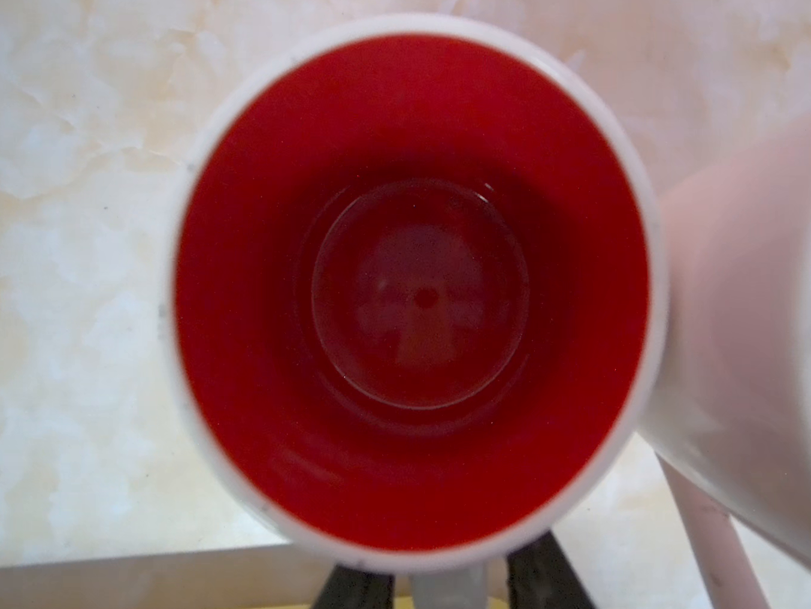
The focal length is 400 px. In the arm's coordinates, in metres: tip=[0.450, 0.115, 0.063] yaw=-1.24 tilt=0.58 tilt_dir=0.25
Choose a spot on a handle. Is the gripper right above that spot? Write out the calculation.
Handle: at (437, 601)
Going straight down, the gripper lands at: (444, 451)
Offset right in the picture ≈ -0.004 m
Offset up in the picture ≈ -0.007 m
Picture right, in the arm's axes = (cos(yaw), sin(yaw)) = (cos(-1.24), sin(-1.24)) = (0.325, -0.946)
Picture up, in the arm's axes = (-sin(yaw), cos(yaw)) = (0.946, 0.325)
Move = offset right × picture right + offset up × picture up = -0.004 × (0.325, -0.946) + (-0.007) × (0.946, 0.325) = (-0.008, 0.002) m
Goal = tip + move = (0.450, 0.115) + (-0.008, 0.002) = (0.442, 0.117) m
Length of the move = √((-0.008)² + 0.002²) = 0.008 m
Lined up (within 0.02 m)? 0.008 < 0.02, so yes
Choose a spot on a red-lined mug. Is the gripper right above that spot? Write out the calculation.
Red-lined mug: at (413, 311)
Going straight down, the gripper lands at: (444, 451)
Offset right in the picture ≈ -0.011 m
Offset up in the picture ≈ 0.045 m
Picture right, in the arm's axes = (cos(yaw), sin(yaw)) = (cos(-1.24), sin(-1.24)) = (0.325, -0.946)
Picture up, in the arm's axes = (-sin(yaw), cos(yaw)) = (0.946, 0.325)
Move = offset right × picture right + offset up × picture up = -0.011 × (0.325, -0.946) + 0.045 × (0.946, 0.325) = (0.039, 0.025) m
Goal = tip + move = (0.450, 0.115) + (0.039, 0.025) = (0.489, 0.140) m
Length of the move = √(0.039² + 0.025²) = 0.046 m
Lined up (within 0.02 m)? 0.046 ≥ 0.02, so no
